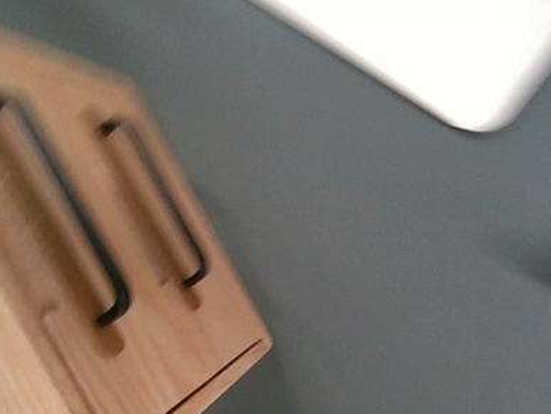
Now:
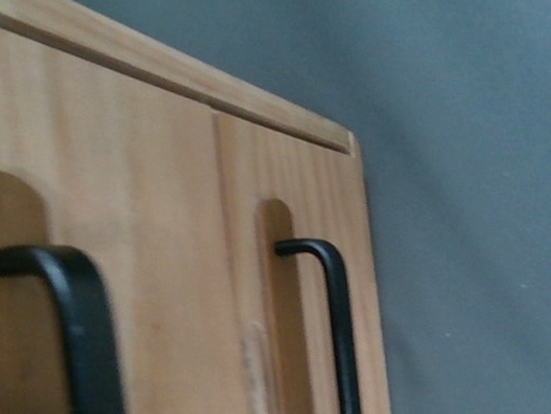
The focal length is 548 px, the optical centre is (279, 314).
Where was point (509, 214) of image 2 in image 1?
[224, 91]
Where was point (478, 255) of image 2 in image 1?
[218, 120]
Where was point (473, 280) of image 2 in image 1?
[221, 134]
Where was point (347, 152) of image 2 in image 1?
[126, 89]
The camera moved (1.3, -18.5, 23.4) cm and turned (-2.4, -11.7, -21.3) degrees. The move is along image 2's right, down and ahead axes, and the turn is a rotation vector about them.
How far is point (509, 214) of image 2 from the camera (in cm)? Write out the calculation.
In image 1: (224, 91)
Lens distortion: small
Without the rotation = (224, 91) rotated by (2.4, 11.7, 21.3) degrees = (426, 76)
Parallax in y = 76 - 214 = -138 px
Pixels from centre = 76 - 314 = -238 px
Depth = (focal length × move down - pixels from centre × move ahead) / parallax = (548 × (-18.5) - (-238) × 23.4) / (-138) = (-10138 - (-5569.2)) / (-138) = -4568.8 / (-138) = 33.1 cm
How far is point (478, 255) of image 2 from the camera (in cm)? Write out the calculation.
In image 1: (218, 120)
Lens distortion: small
Without the rotation = (218, 120) rotated by (2.4, 11.7, 21.3) degrees = (409, 103)
Parallax in y = 103 - 255 = -152 px
Pixels from centre = 103 - 314 = -211 px
Depth = (focal length × move down - pixels from centre × move ahead) / parallax = (548 × (-18.5) - (-211) × 23.4) / (-152) = (-10138 - (-4937.4)) / (-152) = -5200.6 / (-152) = 34.2 cm
